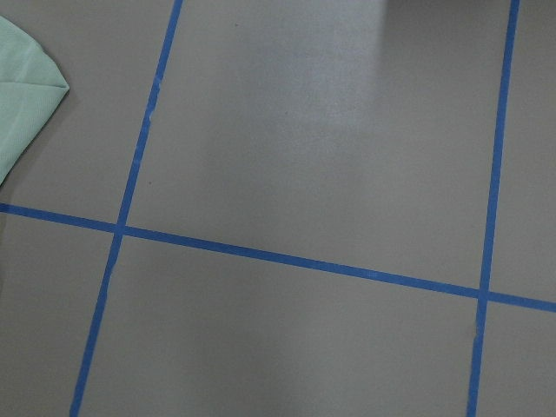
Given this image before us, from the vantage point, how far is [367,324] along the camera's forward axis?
0.425 m

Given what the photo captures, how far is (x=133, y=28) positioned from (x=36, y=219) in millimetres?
249

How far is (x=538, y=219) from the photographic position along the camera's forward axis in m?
0.441

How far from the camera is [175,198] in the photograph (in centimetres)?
44.7

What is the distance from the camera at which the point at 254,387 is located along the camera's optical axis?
0.415 m

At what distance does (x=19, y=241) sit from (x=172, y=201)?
17.2 cm

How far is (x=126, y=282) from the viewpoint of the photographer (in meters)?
0.432

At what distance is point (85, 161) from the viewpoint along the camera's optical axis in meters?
0.454

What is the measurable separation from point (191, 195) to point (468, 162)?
31.3 cm

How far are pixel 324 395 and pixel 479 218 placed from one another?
253 mm

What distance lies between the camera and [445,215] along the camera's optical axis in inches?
17.42

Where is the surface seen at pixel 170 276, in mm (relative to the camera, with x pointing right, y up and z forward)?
(-117, -75, 433)

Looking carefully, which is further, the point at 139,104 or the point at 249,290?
the point at 139,104

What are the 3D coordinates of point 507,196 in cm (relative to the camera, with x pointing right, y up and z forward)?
(25.4, 1.2, 44.5)

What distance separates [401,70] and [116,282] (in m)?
0.401

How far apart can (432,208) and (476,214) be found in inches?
1.93

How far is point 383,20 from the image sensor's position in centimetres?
48.0

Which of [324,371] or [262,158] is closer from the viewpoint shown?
[324,371]

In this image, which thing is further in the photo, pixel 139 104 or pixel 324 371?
pixel 139 104

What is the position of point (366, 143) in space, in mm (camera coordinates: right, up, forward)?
(99, 72, 456)

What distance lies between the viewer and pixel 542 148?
45.4 cm
